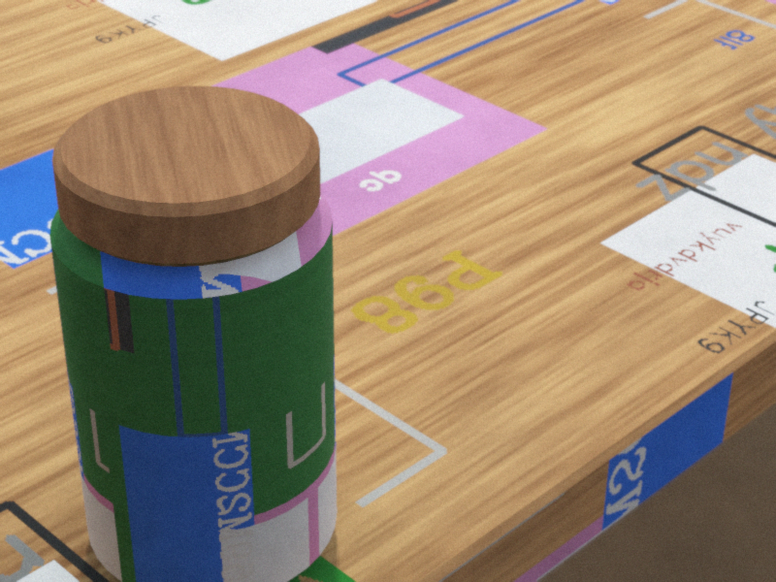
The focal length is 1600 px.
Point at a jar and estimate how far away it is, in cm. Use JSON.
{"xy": [198, 334], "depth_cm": 33.0}
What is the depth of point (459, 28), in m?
0.66
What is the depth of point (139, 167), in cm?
32.9
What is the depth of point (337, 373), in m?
0.46
